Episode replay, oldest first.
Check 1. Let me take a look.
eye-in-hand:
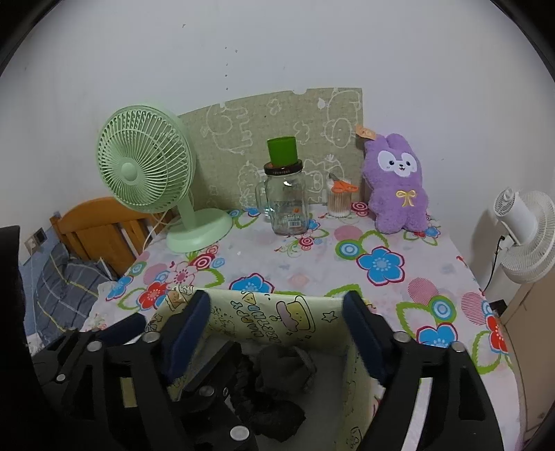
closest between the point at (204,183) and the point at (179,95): point at (179,95)
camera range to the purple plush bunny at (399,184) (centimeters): 35
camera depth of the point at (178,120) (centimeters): 28
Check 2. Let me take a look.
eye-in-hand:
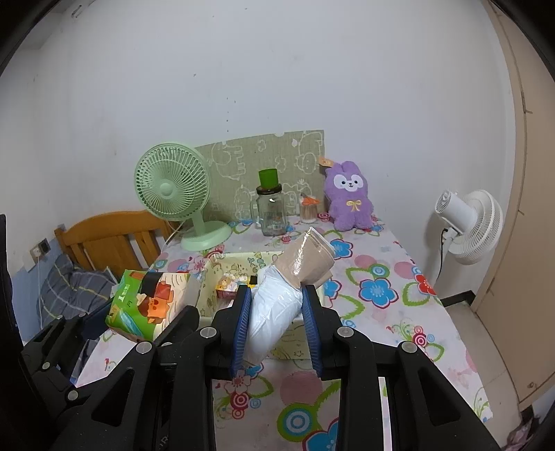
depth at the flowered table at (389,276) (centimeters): 40
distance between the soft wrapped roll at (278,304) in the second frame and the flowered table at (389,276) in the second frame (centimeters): 38
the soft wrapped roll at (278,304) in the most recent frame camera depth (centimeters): 11
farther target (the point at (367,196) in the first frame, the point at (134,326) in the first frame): point at (367,196) in the first frame
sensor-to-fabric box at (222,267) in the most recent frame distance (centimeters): 39
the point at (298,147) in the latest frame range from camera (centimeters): 63
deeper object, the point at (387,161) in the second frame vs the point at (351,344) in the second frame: point at (387,161) in the second frame
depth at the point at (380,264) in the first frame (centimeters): 32
